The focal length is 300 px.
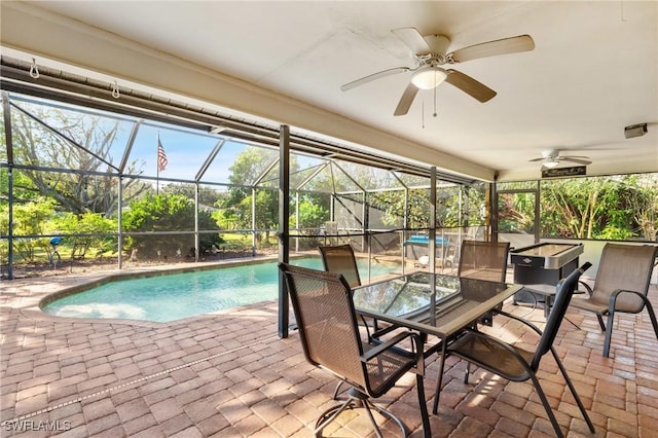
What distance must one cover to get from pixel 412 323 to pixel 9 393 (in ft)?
9.91

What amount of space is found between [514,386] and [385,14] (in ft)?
9.70

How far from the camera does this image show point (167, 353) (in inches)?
118

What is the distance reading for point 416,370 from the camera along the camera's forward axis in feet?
5.85

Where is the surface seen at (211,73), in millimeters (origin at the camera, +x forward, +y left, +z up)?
(2777, 1077, 1331)

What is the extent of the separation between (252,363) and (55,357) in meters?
1.87

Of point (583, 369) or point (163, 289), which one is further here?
point (163, 289)

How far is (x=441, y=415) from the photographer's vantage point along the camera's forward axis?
2100 mm

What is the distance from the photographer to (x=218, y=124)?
388 centimetres

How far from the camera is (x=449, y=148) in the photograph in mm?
5961

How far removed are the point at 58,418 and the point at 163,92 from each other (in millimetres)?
2493

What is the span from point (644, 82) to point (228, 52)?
3820mm

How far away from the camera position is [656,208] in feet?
22.9

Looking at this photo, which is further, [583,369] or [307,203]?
[307,203]

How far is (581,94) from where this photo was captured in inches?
126

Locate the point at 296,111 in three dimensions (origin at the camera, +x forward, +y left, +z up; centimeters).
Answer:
(354, 38, 125)

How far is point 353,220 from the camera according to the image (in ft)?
37.2

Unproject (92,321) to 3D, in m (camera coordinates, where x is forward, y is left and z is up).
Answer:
(3.86, 3.02, -1.30)

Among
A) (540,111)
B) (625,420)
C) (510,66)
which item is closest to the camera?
(625,420)

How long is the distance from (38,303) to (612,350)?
749 cm

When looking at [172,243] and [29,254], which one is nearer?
[29,254]

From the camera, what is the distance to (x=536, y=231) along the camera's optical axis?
838cm

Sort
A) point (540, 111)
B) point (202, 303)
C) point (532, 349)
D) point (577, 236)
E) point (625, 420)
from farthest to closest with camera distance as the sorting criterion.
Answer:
1. point (577, 236)
2. point (202, 303)
3. point (540, 111)
4. point (532, 349)
5. point (625, 420)
